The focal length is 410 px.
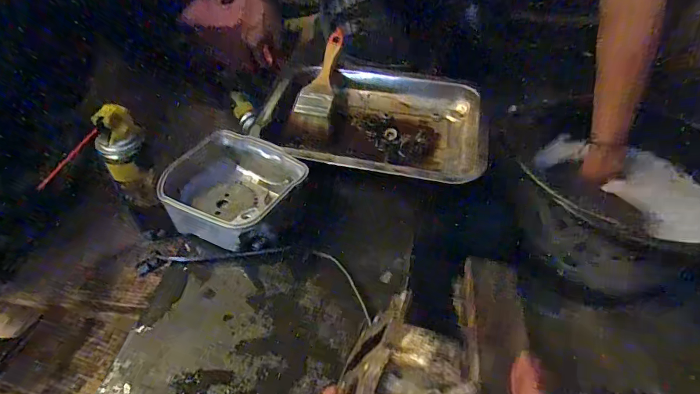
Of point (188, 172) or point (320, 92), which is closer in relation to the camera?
point (188, 172)

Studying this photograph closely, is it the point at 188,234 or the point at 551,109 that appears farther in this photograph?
the point at 551,109

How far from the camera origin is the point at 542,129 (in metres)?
0.649

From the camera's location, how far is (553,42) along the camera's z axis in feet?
1.990

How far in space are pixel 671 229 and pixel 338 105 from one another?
47.7cm

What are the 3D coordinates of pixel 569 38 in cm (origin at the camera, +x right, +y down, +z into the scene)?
(31.7, -22.9, 59.9)

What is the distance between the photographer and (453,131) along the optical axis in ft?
1.659

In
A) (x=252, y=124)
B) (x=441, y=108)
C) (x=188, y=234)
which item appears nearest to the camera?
(x=188, y=234)

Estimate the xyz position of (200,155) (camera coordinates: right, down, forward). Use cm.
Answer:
(-15.3, -4.3, 42.5)

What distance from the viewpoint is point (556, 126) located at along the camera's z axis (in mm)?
643

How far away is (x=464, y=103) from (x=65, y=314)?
626 mm

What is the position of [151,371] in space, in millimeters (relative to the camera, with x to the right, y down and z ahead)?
(-153, 135, 320)

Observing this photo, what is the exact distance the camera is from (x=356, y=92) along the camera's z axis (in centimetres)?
55.8

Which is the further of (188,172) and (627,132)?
(627,132)

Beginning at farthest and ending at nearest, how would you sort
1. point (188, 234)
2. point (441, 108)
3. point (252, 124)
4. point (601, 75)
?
point (601, 75) → point (441, 108) → point (252, 124) → point (188, 234)

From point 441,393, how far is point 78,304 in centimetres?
61.3

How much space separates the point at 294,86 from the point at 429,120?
176 mm

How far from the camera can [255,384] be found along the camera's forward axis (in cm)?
31.4

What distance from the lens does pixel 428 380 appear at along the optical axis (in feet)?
0.655

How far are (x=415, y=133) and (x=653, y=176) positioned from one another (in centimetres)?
39.9

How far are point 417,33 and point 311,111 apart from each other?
0.256 metres

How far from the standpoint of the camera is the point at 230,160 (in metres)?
0.449

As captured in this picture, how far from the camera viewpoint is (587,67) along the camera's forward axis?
1.976 feet
